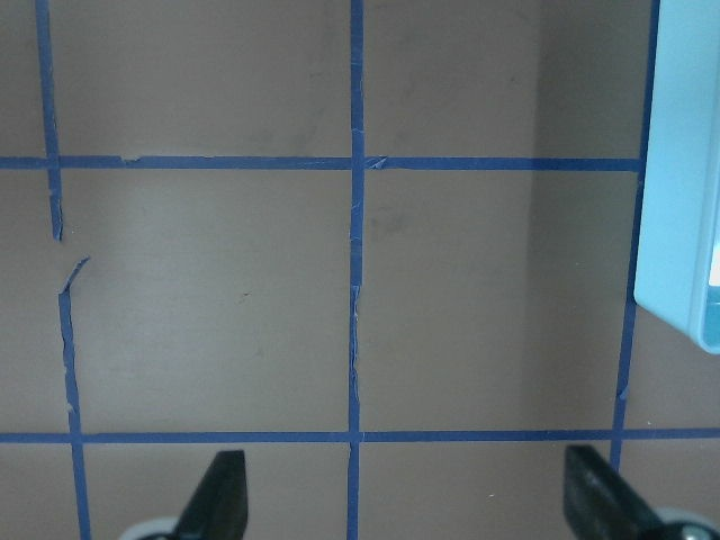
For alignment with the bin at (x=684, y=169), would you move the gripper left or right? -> Right.
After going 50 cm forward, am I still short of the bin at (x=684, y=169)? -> No.
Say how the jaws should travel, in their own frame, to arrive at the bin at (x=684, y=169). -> Right by 21.9 cm, up by 11.1 cm, forward by 22.3 cm.
